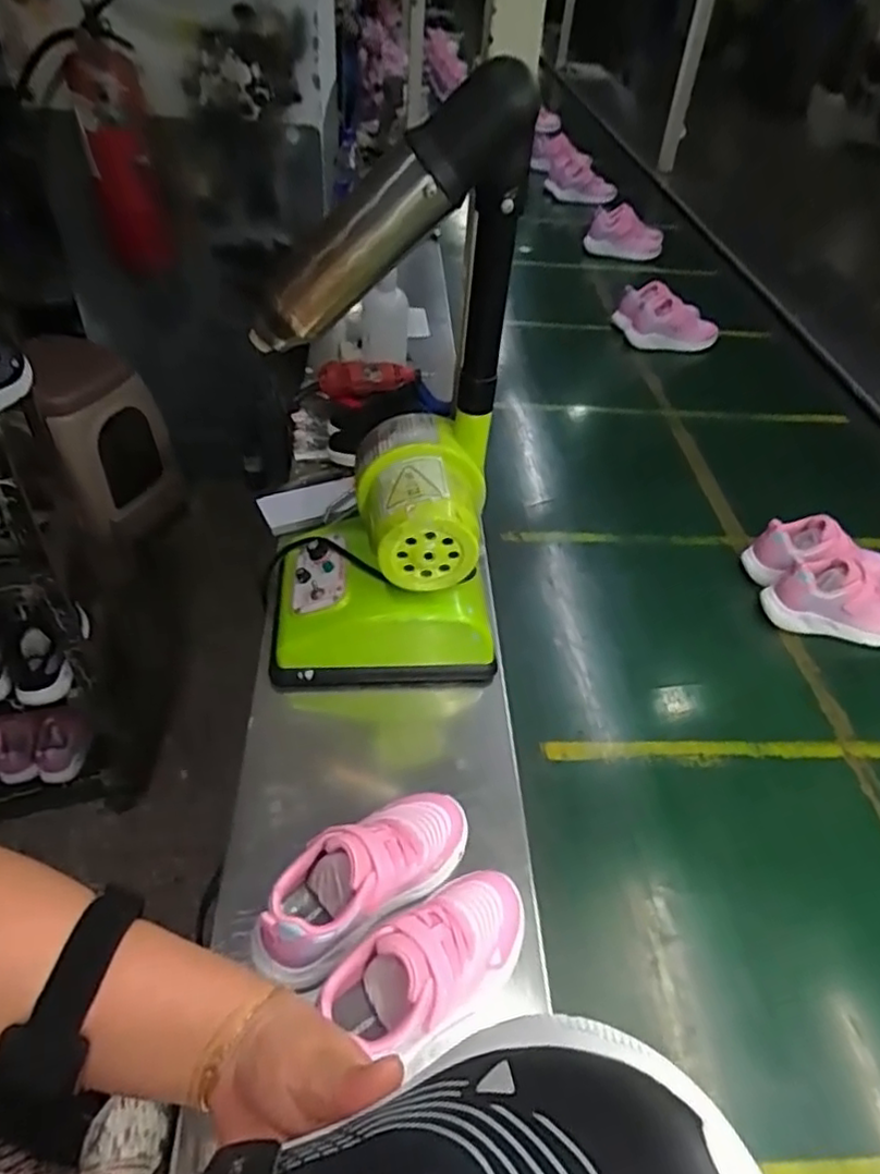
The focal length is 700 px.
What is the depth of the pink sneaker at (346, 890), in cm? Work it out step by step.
Opposite edges: (253, 961), (456, 799)
Physical size across the view ≈ 20.7 cm
Size in the image = sqrt((456 - 253)^2 + (961 - 799)^2) = 260 px
Depth = focal length * physical size / size in the image = 700 * 20.7 / 260 = 55.7 cm
